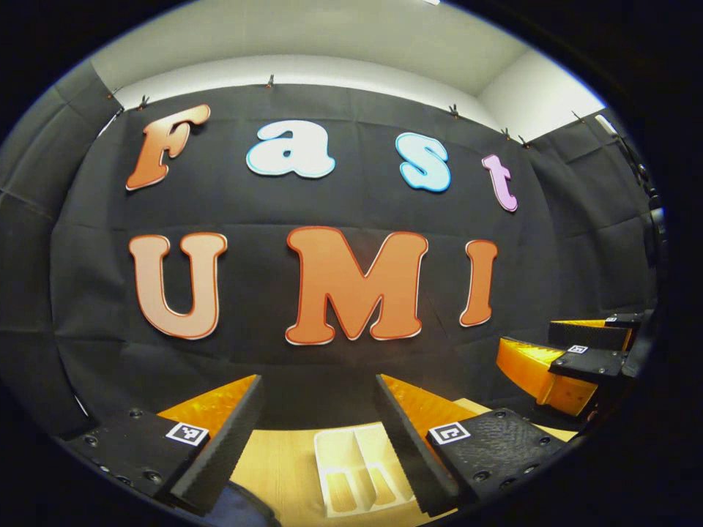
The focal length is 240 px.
Between pixel (x=422, y=290) and pixel (x=171, y=253), the lens is nearest to pixel (x=171, y=253).
Along the camera's viewing axis, pixel (x=198, y=115) is 19.7 inches out.
Pixel (x=430, y=205) is at a depth of 26.5 inches.
The image puts pixel (x=408, y=373) at a depth of 24.8 inches.
The depth at pixel (x=338, y=232) is 23.0 inches.
